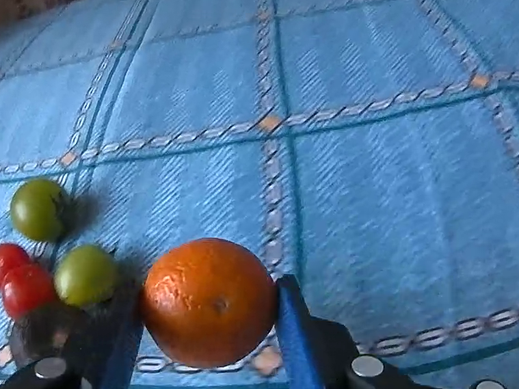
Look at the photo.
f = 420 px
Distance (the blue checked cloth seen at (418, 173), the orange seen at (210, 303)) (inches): 5.0
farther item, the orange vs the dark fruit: dark fruit
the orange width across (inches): 1.5
